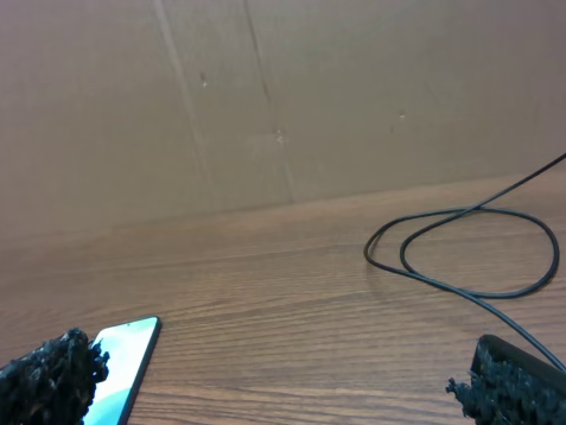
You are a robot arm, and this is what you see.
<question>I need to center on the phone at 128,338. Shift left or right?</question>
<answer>left</answer>
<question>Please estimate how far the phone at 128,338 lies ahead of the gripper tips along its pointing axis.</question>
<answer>24.5 centimeters</answer>
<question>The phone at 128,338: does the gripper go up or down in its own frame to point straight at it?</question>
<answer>down</answer>
